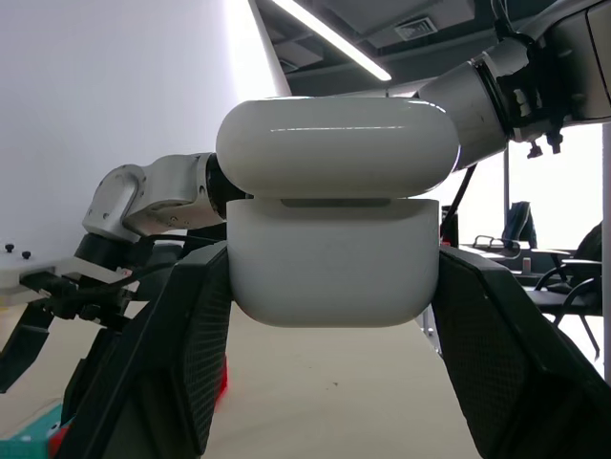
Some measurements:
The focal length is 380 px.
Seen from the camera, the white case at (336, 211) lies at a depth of 0.08 metres.
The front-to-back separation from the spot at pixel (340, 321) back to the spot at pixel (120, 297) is 0.22 metres.
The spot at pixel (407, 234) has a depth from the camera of 0.08 metres.
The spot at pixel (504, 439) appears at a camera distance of 0.06 metres.
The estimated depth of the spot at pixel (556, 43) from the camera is 0.23 metres.
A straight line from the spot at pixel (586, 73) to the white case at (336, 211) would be 0.23 metres long.
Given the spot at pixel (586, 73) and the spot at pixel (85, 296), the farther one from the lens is the spot at pixel (85, 296).
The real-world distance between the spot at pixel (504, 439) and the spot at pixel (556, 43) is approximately 0.25 metres.
